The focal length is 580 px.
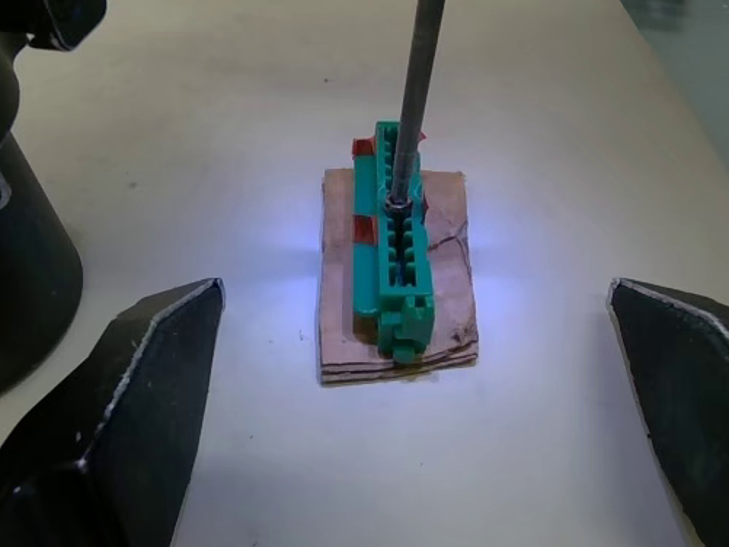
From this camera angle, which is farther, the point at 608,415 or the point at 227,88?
the point at 227,88

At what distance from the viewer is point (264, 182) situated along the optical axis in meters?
0.125

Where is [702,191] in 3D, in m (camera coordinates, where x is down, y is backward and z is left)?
(-0.018, -0.124, -0.075)

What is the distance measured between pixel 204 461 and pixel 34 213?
0.155ft

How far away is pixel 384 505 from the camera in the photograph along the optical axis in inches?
3.30

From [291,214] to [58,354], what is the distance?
5.0 cm

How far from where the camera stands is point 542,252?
0.113 meters

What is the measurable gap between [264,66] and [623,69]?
0.324 ft

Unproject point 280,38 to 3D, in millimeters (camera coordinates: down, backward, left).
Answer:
(-66, -160, 24)

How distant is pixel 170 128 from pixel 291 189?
1.40 inches

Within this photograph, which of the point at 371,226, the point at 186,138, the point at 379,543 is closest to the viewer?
the point at 379,543

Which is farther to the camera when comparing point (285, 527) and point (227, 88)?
point (227, 88)

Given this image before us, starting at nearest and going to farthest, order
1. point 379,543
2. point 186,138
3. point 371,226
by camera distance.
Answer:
point 379,543, point 371,226, point 186,138

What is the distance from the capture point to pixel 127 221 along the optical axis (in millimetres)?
116

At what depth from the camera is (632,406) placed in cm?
9.3

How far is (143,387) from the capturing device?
0.071 meters

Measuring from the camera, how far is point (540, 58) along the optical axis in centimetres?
15.8

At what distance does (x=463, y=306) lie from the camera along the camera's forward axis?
0.100 meters

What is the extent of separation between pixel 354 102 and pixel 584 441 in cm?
9.5

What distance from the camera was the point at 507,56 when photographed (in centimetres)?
15.8

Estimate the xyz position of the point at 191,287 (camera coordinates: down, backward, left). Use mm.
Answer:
(2, -98, 30)

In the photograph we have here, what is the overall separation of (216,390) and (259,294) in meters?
0.020

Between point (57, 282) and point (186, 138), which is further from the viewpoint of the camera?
point (186, 138)
